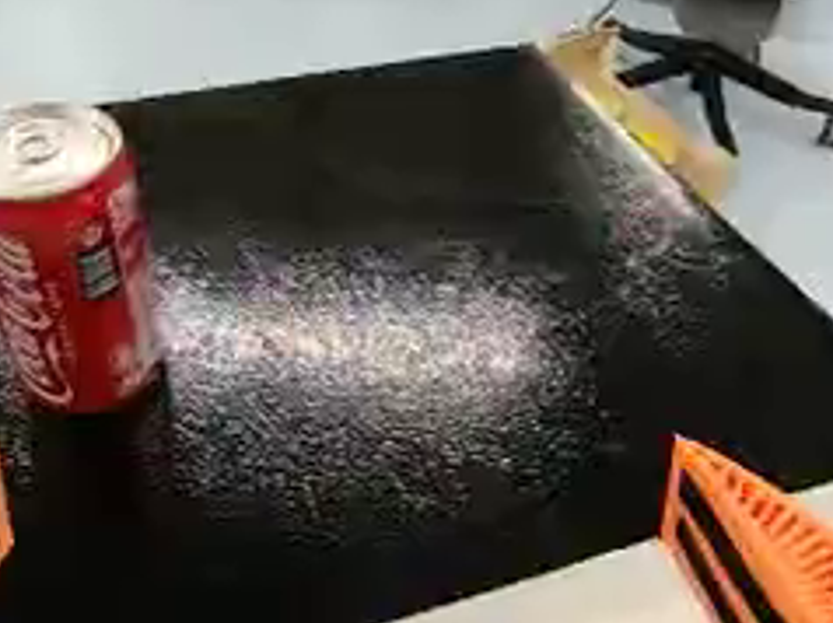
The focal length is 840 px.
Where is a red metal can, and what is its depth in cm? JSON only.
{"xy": [68, 271], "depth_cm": 26.8}
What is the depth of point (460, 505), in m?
0.292
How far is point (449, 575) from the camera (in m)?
0.272
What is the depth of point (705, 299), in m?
0.371
